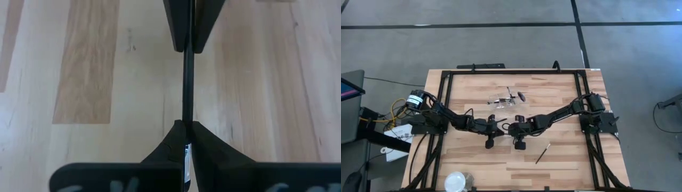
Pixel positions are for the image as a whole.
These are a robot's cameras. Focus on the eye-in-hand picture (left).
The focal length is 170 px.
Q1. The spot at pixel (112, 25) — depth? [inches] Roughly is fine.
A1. ~6 in

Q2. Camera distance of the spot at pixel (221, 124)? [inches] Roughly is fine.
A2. ~5 in

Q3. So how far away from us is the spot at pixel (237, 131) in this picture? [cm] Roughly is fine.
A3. ~13 cm

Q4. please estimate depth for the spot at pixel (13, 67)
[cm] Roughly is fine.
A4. ~15 cm

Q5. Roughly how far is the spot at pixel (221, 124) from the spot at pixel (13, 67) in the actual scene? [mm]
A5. ~180 mm

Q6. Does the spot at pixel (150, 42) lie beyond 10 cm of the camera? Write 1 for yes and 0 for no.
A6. 1

